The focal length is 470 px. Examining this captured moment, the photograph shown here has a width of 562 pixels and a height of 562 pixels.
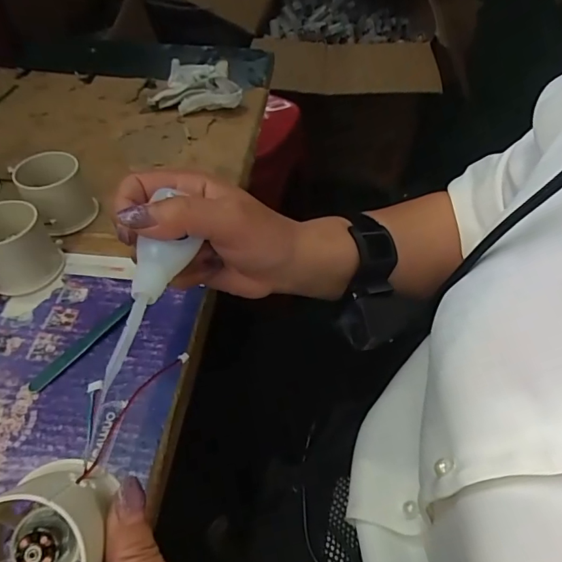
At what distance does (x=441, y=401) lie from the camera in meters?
0.239

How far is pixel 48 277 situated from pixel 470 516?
330mm

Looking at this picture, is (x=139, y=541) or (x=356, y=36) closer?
(x=139, y=541)

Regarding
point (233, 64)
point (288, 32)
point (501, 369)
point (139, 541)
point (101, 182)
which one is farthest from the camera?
point (288, 32)

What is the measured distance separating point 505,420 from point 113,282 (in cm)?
29.0

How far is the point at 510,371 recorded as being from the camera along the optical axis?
0.214 meters

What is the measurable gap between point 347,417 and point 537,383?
188mm

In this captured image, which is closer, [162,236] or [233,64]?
[162,236]

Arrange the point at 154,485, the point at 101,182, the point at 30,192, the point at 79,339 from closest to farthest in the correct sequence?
the point at 154,485 → the point at 79,339 → the point at 30,192 → the point at 101,182

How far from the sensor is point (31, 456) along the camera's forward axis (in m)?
0.287

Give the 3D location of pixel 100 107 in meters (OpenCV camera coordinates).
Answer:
(-0.212, -0.203, 0.540)

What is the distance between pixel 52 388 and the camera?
31.2 cm

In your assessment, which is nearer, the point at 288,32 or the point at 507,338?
the point at 507,338

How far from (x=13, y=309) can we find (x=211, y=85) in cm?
31.6

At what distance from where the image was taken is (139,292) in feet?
0.752

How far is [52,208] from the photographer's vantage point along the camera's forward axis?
38.6 cm

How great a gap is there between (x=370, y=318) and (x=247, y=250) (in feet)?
0.336

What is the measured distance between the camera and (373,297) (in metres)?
0.323

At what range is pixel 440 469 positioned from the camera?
0.228 meters

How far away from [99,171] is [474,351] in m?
0.395

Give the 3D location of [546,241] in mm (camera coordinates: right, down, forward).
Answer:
(126, -19, 218)

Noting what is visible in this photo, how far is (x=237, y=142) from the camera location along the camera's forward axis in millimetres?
496

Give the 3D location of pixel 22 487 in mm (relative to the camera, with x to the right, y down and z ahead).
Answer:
(-114, 91, 213)
